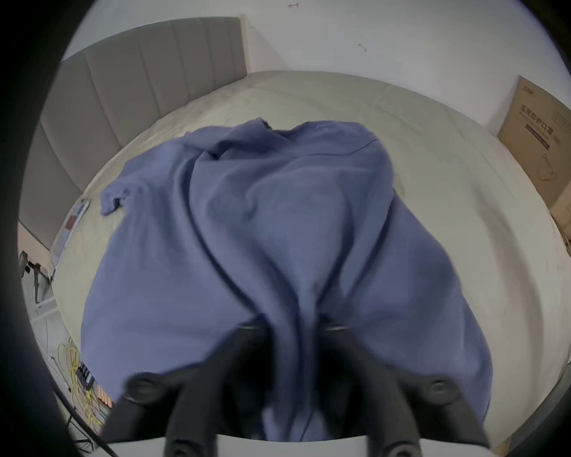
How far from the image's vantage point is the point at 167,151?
26.0 centimetres

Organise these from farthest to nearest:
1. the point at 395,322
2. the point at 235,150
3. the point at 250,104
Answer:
the point at 250,104 > the point at 235,150 > the point at 395,322

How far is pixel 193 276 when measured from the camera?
154 mm

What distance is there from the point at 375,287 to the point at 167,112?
0.70 metres

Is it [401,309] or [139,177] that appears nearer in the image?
[401,309]

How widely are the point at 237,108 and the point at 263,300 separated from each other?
0.41 meters

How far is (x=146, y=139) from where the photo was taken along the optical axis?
327 mm

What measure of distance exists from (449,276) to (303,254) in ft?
0.52

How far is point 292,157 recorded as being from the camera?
8.84 inches

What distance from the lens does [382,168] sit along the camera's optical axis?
0.20 m

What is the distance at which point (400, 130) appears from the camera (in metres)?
0.27

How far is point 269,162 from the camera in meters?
0.21

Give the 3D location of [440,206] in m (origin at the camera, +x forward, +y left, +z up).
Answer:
(0.166, -0.184, 0.029)

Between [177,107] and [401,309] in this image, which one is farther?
[177,107]

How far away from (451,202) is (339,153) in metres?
0.16

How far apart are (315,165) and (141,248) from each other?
229mm

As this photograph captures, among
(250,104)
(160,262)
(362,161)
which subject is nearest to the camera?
(160,262)

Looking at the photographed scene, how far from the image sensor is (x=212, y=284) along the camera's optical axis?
5.70 inches

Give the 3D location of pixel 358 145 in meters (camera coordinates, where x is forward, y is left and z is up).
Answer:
(0.225, -0.099, 0.116)

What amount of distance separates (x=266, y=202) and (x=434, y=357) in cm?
21.6

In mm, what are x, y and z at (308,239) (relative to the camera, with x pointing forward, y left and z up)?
(148, -19, -9)

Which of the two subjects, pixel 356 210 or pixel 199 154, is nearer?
pixel 356 210

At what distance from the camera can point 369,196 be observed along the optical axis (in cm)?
17.9
